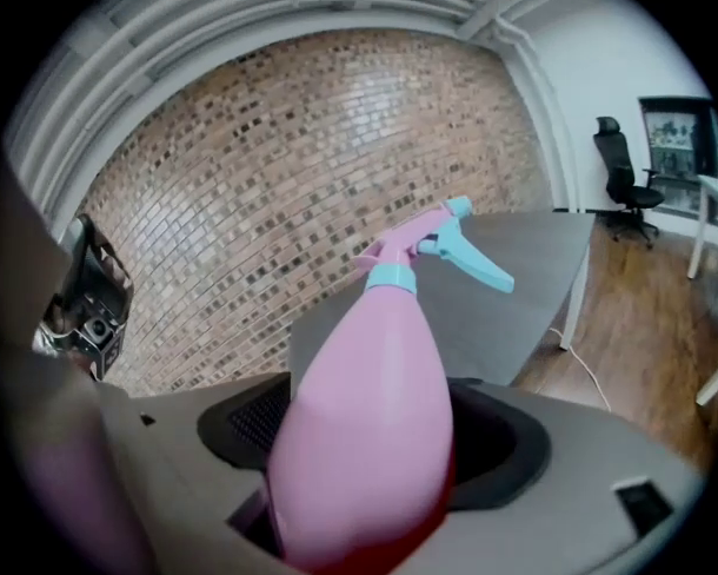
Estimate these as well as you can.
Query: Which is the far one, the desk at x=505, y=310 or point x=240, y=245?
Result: point x=240, y=245
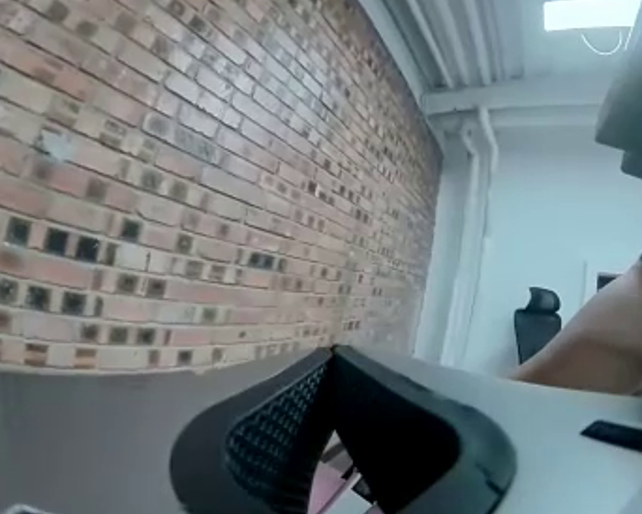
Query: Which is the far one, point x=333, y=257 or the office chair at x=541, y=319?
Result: the office chair at x=541, y=319
